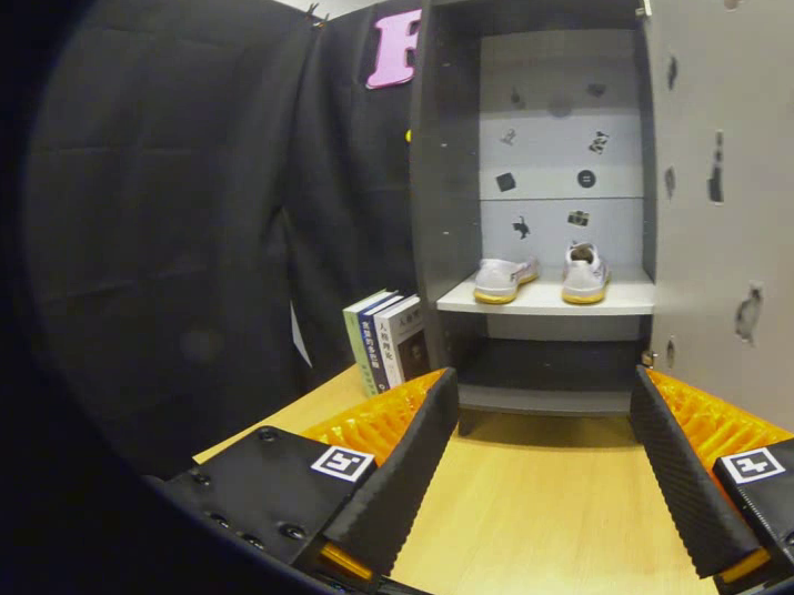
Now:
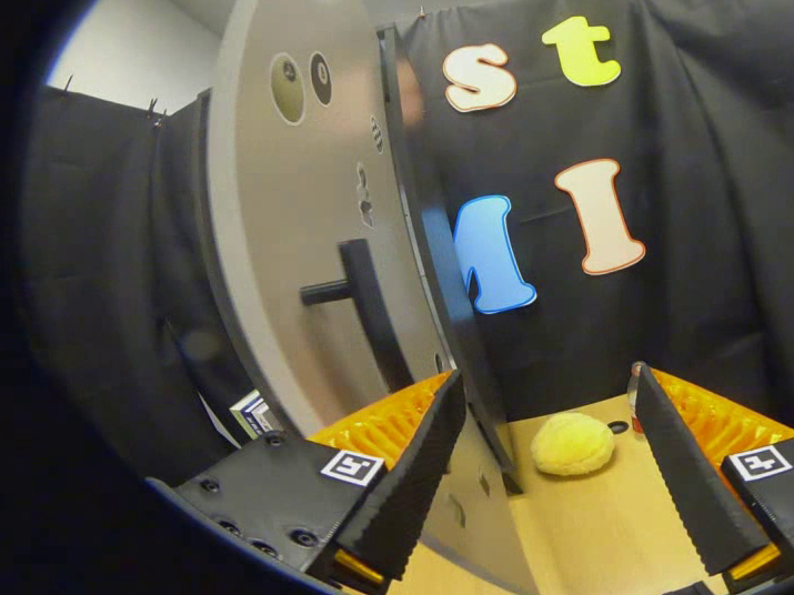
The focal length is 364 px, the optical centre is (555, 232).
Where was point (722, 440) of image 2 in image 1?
on the gripper
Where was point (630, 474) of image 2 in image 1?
hidden
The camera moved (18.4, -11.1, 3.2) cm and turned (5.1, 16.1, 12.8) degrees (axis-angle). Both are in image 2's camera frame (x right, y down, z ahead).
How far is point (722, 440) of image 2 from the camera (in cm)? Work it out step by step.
In image 1: it moves with the camera, so can't triangulate
Depth by eye ~ 8.5 cm
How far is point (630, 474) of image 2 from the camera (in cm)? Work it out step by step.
In image 1: hidden, so can't triangulate
Depth by eye ~ 51.3 cm
